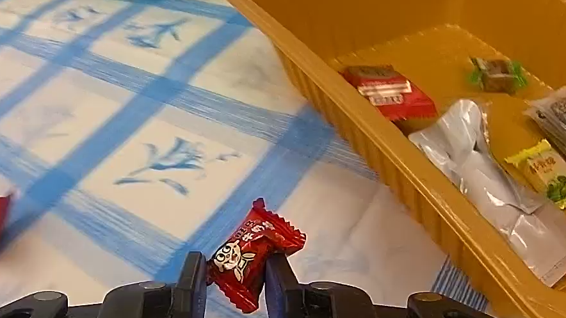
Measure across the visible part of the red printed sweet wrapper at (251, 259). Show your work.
Actual size ≈ 3.1 cm
Opposite edges: (224, 295), (283, 218)
Size in pixels = √((283 − 224)² + (295 − 218)²) = 97 px
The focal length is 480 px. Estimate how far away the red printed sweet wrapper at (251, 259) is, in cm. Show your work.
Distance = focal length × actual size ÷ size in pixels = 480 × 3.1 ÷ 97 = 15.3 cm
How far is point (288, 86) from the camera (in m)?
0.319
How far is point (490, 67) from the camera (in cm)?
28.2
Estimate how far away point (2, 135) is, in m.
0.329
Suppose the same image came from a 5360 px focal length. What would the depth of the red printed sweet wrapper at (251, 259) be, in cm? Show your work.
Distance = focal length × actual size ÷ size in pixels = 5360 × 3.1 ÷ 97 = 171.3 cm
